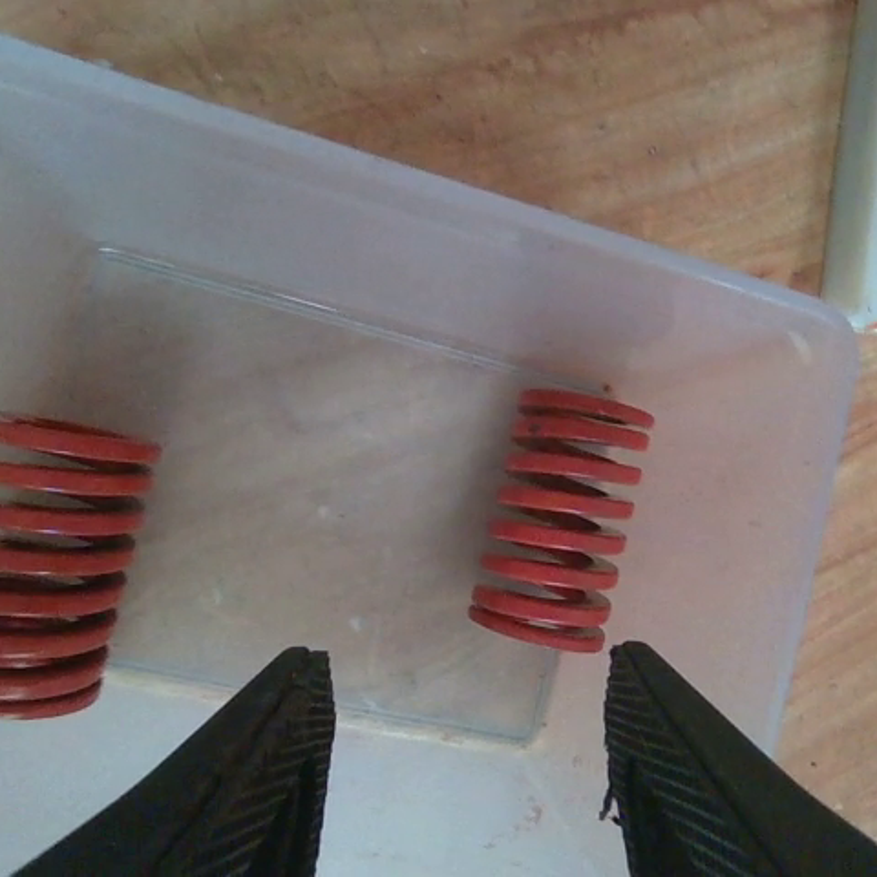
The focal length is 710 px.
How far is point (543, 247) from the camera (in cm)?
10.6
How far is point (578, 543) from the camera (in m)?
0.141
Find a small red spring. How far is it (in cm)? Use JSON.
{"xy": [22, 656], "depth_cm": 12.2}
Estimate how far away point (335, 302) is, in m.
0.161
